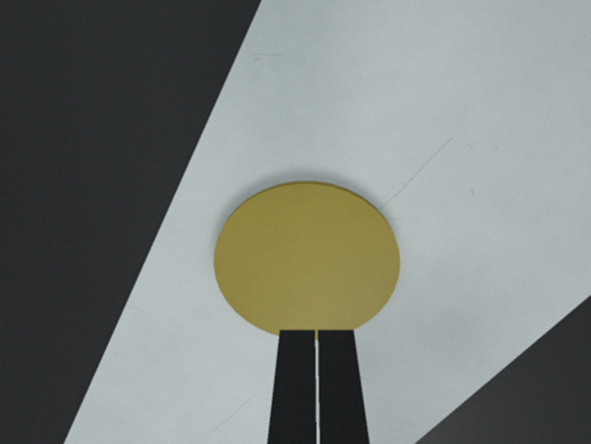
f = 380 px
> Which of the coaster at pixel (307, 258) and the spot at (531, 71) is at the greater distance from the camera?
the coaster at pixel (307, 258)
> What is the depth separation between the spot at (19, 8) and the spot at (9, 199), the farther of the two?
0.037 m
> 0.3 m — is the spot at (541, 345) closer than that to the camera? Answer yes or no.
yes
